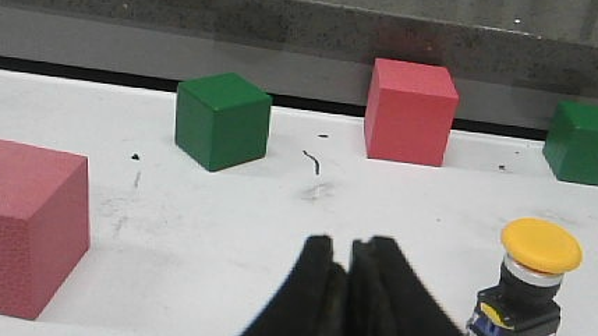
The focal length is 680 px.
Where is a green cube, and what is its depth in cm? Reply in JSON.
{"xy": [222, 127], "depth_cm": 46.1}
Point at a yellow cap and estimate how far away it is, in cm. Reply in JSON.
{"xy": [538, 244], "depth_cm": 32.5}
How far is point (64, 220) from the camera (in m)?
0.342
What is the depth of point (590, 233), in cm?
48.4
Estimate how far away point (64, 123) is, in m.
0.498
